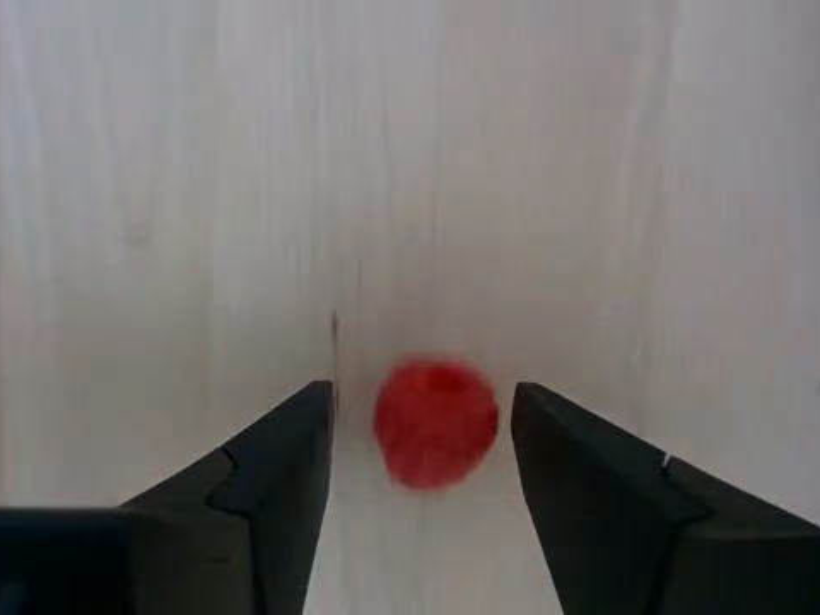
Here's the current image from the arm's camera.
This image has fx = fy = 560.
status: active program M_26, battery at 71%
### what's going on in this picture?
a black two-fingered gripper is open around a small, roundish red object on a pale, wood-grained surface.

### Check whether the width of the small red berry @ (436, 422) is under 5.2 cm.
yep

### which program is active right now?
M_26

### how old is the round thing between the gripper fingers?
i can't tell its age from a photo.

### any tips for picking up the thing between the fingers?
close the fingers slowly and squeeze lightly, since it might be soft.

